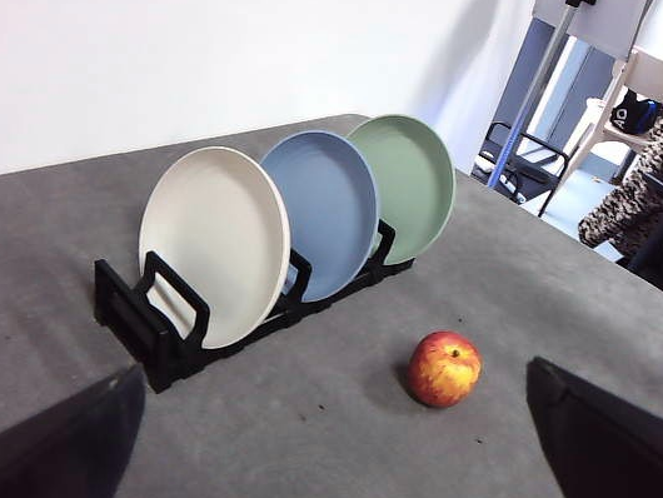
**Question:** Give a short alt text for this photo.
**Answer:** Cream, blue and green plates stand in a black rack on a grey table near a red and yellow fruit.

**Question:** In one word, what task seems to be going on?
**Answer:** Grasping

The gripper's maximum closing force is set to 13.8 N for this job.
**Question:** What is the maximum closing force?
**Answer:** The maximum closing force is 13.8 N.

**Question:** Of the two, the surface at 214,478 and the stand @ 518,125, which one is farther back?
**Answer:** the stand @ 518,125

**Question:** Distance of the surface at 602,458 from the lens, in cm?
**Answer:** roughly 8.6 cm

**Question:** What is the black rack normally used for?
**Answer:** It is normally used to hold plates upright.

**Question:** I want to know how far the surface at 248,39 is from the camera. I need it in cm.
**Answer:** roughly 93.0 cm

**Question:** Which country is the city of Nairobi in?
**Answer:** Nairobi is in Kenya.

**Question:** How far is the surface at 602,458 to the stand @ 518,125, in cm?
**Answer:** roughly 143.3 cm

